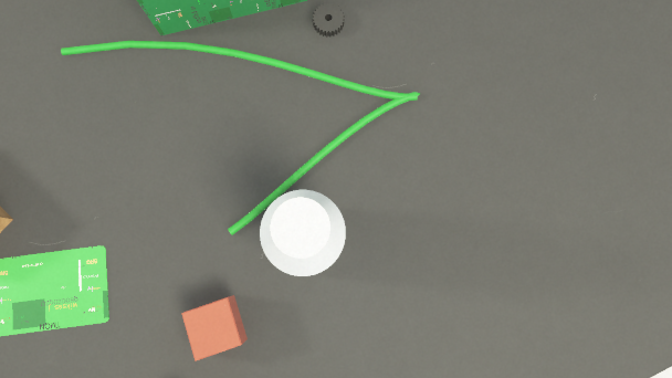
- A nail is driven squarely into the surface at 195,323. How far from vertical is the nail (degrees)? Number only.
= 0
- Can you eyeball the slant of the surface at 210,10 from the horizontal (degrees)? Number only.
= 90
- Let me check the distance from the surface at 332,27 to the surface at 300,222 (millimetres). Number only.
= 205
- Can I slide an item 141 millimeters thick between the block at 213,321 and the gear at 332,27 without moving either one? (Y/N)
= Y
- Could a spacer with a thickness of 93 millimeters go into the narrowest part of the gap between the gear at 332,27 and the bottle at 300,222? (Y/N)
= Y
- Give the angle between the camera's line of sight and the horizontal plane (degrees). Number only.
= 82
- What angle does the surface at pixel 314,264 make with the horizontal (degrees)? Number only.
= 67
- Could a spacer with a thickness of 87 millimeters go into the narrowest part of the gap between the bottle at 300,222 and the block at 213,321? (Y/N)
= N
